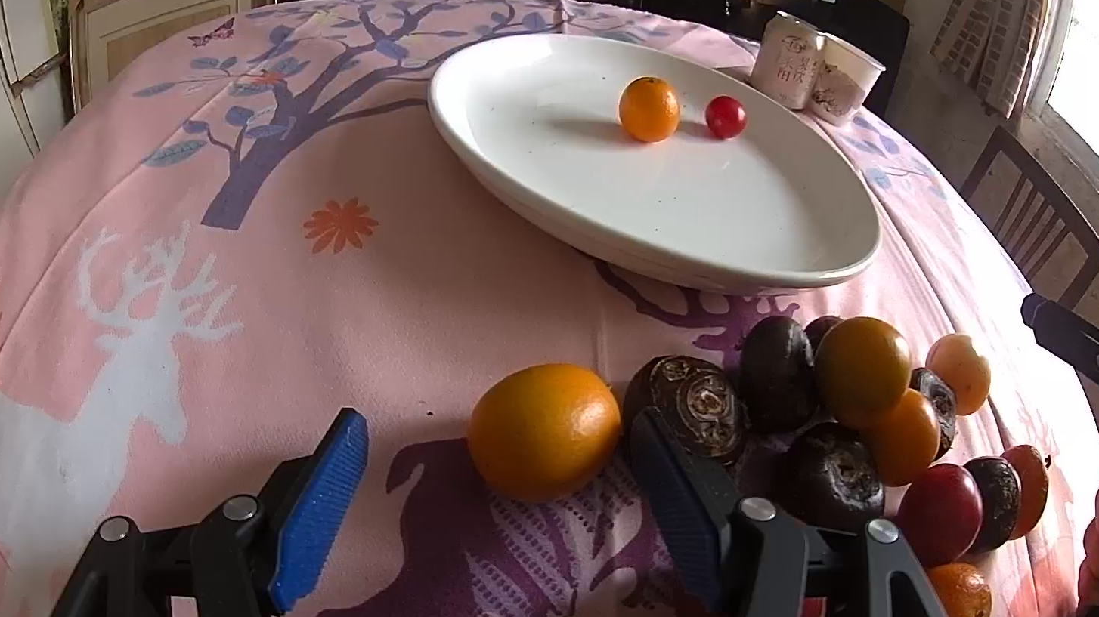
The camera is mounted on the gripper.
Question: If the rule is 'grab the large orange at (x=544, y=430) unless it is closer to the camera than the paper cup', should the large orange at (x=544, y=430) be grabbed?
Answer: no

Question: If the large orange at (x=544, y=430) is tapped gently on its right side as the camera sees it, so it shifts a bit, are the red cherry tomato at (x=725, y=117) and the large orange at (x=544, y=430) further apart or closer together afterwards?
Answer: further apart

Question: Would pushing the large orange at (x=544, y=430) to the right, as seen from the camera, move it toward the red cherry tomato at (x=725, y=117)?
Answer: yes

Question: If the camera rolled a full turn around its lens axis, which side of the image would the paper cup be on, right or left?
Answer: right

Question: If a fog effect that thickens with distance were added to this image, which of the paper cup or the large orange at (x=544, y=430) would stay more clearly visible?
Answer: the large orange

